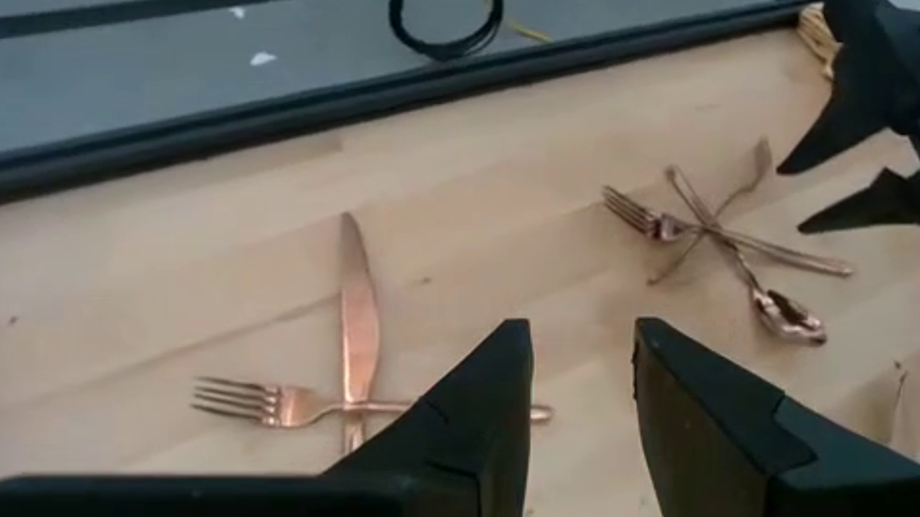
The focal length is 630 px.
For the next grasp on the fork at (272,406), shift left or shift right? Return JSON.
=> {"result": "left"}
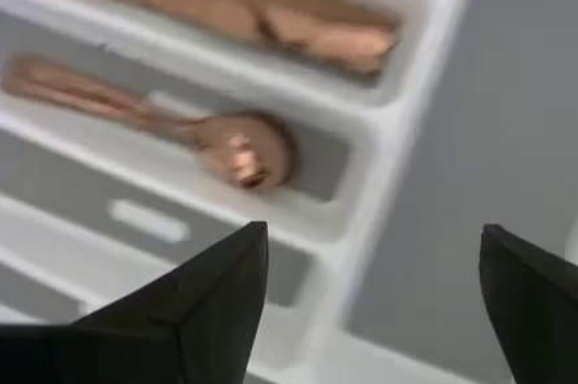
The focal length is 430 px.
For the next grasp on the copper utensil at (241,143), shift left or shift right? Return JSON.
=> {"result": "left"}
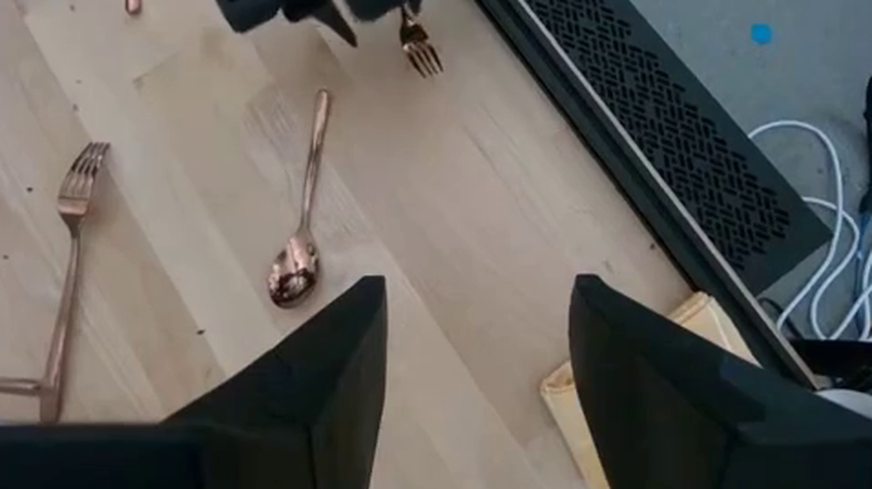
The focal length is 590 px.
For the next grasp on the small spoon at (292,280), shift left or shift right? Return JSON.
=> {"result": "left"}
